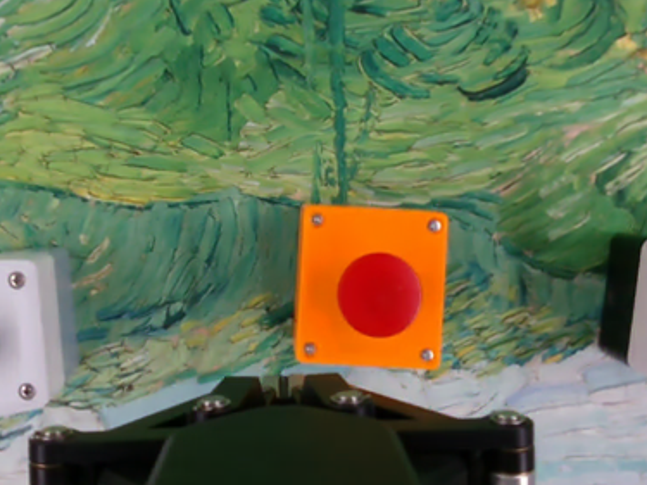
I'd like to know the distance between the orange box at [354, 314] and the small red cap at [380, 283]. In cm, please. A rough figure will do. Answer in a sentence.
The segment joining the orange box at [354, 314] and the small red cap at [380, 283] has a length of 2 centimeters.
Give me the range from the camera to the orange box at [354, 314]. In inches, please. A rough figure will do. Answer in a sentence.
From the lens, the orange box at [354, 314] is about 14 inches away.
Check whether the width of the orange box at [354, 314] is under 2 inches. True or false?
false
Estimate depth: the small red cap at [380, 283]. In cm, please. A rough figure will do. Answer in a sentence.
Along the camera's viewing axis, the small red cap at [380, 283] is 36 centimeters out.
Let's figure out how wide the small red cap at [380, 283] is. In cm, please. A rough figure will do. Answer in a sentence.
The true width of the small red cap at [380, 283] is 4 centimeters.
